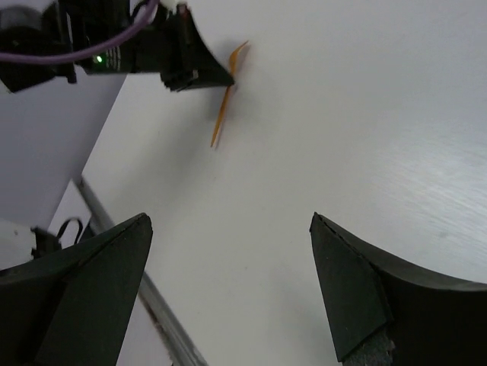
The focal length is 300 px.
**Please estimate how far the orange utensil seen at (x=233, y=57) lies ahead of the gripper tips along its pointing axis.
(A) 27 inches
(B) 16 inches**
B

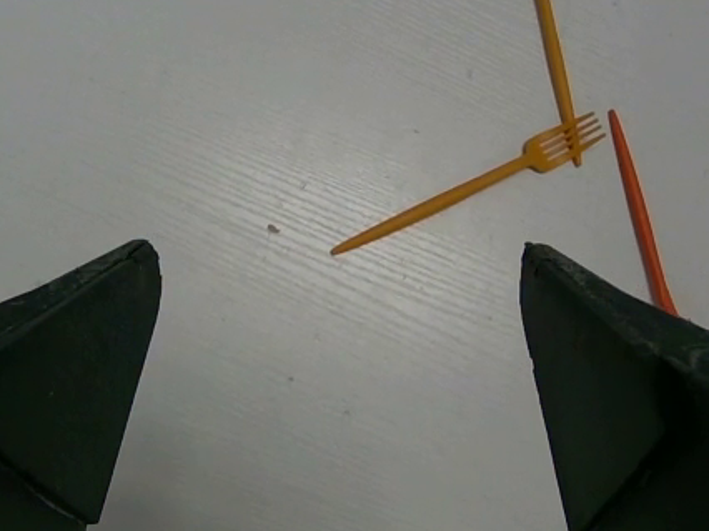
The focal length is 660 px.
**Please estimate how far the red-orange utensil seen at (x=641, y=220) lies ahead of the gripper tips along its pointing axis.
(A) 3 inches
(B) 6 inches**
B

